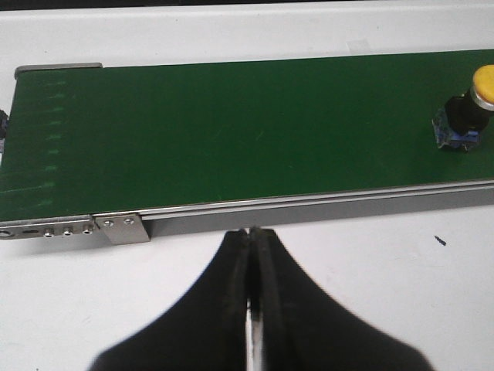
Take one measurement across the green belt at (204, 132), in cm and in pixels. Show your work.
Actual size ≈ 38.0 cm
Endpoints: (6, 146), (432, 118)
Size in pixels = √((432 - 6)² + (146 - 118)²) = 427 px
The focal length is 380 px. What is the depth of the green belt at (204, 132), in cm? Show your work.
Depth = focal length · actual size / size in pixels = 380 · 38.0 / 427 = 33.8 cm
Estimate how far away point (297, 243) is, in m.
0.373
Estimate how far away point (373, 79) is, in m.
0.384
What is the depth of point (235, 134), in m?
0.342
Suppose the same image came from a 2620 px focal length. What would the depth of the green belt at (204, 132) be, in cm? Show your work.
Depth = focal length · actual size / size in pixels = 2620 · 38.0 / 427 = 233.2 cm
